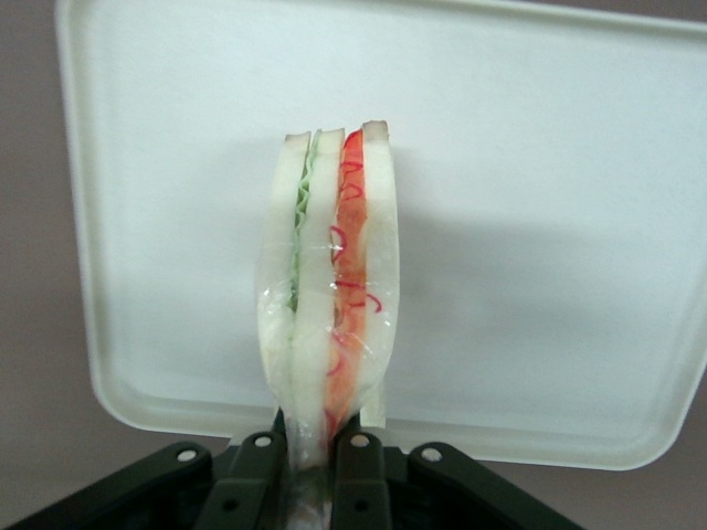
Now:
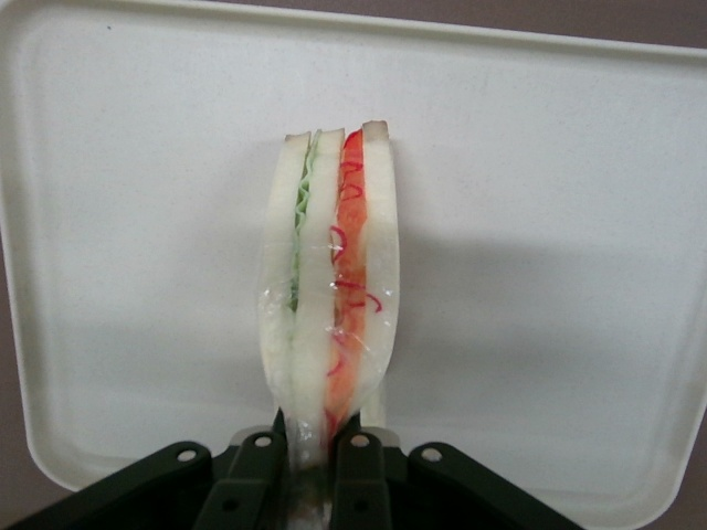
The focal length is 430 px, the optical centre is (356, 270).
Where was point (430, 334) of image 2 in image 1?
[463, 289]
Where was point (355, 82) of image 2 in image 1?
[406, 52]
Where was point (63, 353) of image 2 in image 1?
[125, 302]
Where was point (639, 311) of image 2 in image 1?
[654, 273]
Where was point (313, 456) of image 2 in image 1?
moved
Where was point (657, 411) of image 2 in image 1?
[665, 364]
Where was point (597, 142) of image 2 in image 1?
[627, 114]
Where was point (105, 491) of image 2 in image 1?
on the gripper
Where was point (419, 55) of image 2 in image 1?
[467, 28]
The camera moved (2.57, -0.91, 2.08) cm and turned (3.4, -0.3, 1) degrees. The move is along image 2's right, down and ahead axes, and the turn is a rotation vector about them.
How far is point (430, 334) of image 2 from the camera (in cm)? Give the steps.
Same point in image 1: (463, 289)
Lens distortion: small
Corrected for the turn = (463, 289) rotated by (-3.4, 0.3, -1) degrees = (466, 313)
Disparity in x = 466 - 430 = 36 px
Pixels from centre = 466 - 356 = 110 px
Depth = (focal length · move right - pixels from centre · move ahead) / disparity = (430 · 2.57 - 110 · 2.08) / 36 = (1105.1 - 228.8) / 36 = 876.3 / 36 = 24.3 cm
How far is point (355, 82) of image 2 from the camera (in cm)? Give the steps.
Same point in image 1: (406, 52)
Lens distortion: small
Corrected for the turn = (406, 52) rotated by (-3.4, 0.3, -1) degrees = (403, 82)
Disparity in x = 403 - 355 = 48 px
Pixels from centre = 403 - 356 = 47 px
Depth = (focal length · move right - pixels from centre · move ahead) / disparity = (430 · 2.57 - 47 · 2.08) / 48 = (1105.1 - 97.76) / 48 = 1007.34 / 48 = 21.0 cm
